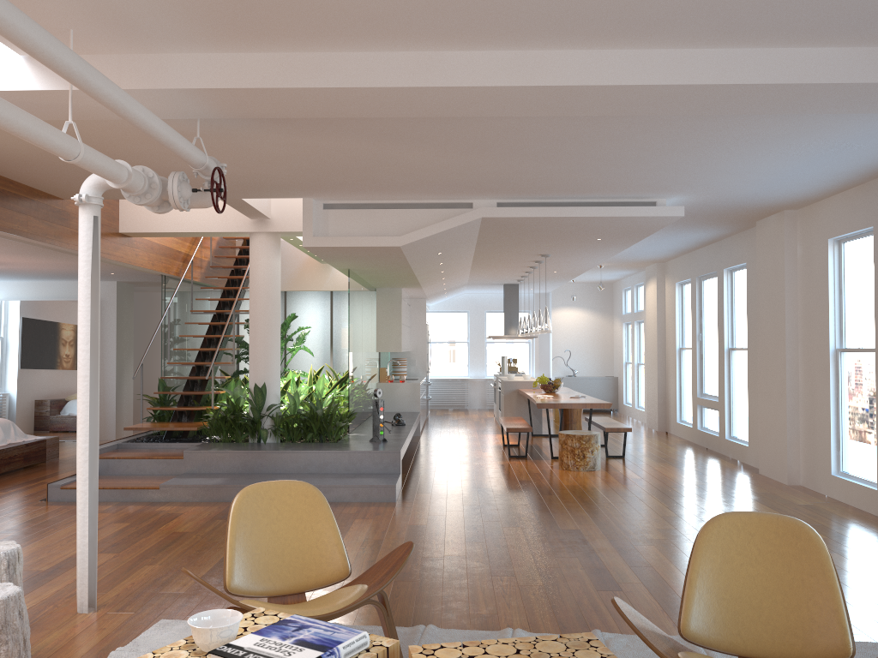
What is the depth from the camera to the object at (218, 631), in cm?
215.1
